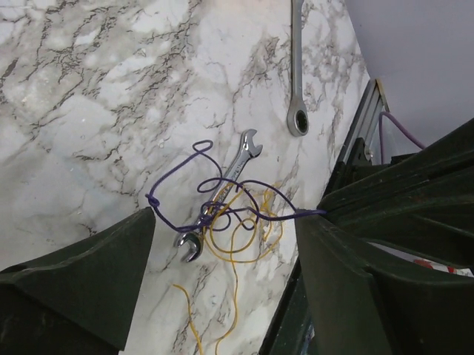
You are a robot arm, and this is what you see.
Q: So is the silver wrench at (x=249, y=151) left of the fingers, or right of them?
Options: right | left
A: right
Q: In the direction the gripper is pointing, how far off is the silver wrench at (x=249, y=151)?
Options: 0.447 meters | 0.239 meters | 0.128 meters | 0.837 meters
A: 0.128 meters
